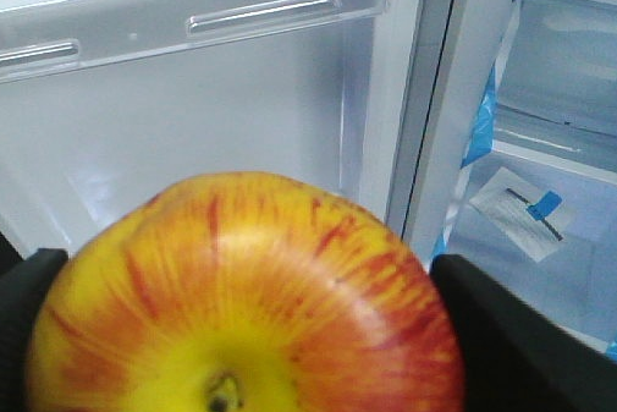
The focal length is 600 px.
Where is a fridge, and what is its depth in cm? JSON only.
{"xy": [105, 36], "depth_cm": 31.6}
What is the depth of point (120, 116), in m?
0.45
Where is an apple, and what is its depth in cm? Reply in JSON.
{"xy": [247, 317], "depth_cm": 8.6}
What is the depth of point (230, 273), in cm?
8.7
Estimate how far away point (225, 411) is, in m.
0.08
